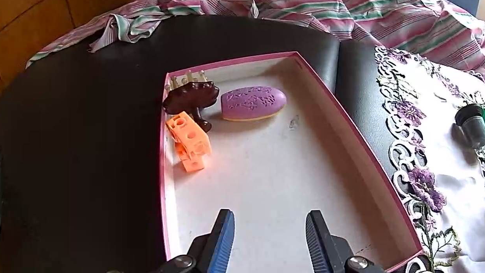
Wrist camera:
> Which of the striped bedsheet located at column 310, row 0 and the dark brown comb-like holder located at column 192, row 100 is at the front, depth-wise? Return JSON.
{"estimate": "dark brown comb-like holder"}
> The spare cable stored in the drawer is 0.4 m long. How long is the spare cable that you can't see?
0.4 m
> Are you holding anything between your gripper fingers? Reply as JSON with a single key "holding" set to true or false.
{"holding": false}
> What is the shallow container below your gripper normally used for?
It is used for holding or carrying small items together.
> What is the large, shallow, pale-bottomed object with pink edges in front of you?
A shallow tray or box
